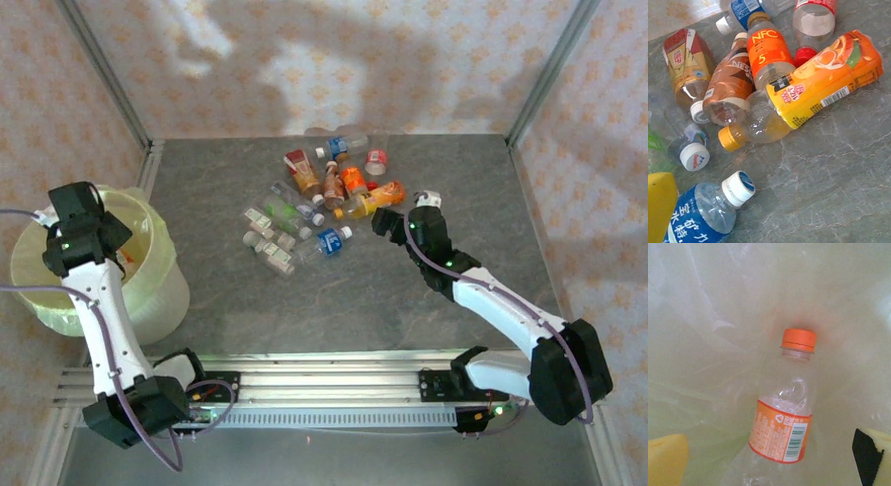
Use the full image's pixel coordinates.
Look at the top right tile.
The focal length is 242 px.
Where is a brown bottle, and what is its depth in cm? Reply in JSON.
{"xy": [728, 82], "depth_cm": 30.6}
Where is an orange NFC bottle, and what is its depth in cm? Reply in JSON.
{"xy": [765, 52], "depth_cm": 30.8}
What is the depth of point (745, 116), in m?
0.266
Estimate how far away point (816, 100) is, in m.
0.263
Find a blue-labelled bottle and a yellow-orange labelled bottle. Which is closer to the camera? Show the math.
Blue-labelled bottle: pixel (700, 218), depth ~ 22.2 cm
Yellow-orange labelled bottle: pixel (821, 86), depth ~ 25.8 cm
Depths: 22.2 < 25.8
Answer: blue-labelled bottle
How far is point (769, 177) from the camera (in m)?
0.282
